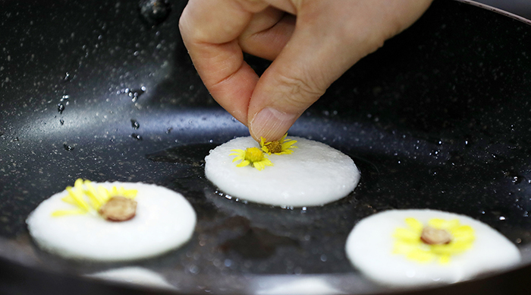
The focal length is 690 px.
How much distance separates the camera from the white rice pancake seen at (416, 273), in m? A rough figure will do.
0.23 m
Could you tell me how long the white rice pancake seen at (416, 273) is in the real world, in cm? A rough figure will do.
6 cm
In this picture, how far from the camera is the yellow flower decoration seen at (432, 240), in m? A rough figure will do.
0.24 m
